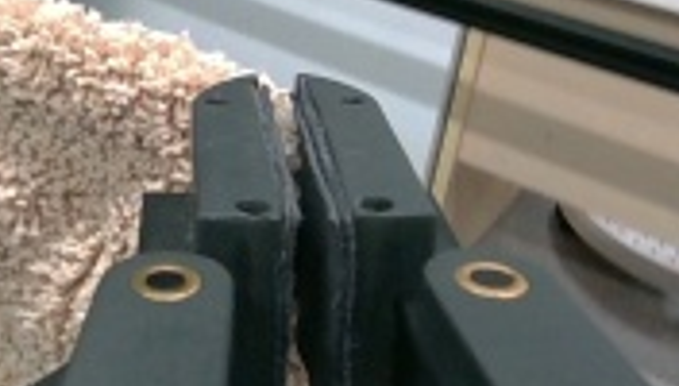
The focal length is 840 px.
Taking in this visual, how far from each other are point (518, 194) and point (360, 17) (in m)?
0.76

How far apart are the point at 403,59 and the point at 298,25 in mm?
208

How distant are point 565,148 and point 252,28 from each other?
0.59 m

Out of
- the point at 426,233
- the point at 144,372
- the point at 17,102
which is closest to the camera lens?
the point at 144,372

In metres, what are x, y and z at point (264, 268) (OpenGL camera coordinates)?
(-0.007, -0.007, -0.081)

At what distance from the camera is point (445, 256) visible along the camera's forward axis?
0.255ft

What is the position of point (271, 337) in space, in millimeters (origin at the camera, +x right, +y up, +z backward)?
(-7, -14, -82)

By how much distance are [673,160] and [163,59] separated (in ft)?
4.16

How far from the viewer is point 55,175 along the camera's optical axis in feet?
0.49

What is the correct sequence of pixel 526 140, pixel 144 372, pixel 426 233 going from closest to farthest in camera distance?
pixel 144 372
pixel 426 233
pixel 526 140

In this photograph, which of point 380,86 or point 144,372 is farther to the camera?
point 380,86

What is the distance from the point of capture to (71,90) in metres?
0.14

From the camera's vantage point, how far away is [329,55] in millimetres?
1495

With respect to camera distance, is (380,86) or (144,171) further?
(380,86)

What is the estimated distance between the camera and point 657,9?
1.18m

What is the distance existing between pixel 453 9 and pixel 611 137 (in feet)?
1.47

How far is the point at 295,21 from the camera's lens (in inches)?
59.32

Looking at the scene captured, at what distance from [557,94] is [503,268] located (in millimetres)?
1330

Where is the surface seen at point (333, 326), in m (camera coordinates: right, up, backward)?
(-0.001, -0.013, -0.085)

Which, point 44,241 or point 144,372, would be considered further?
point 44,241

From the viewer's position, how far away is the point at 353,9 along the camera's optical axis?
1436mm

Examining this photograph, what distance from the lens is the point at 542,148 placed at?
1.41 meters

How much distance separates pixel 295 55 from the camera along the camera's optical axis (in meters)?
1.53
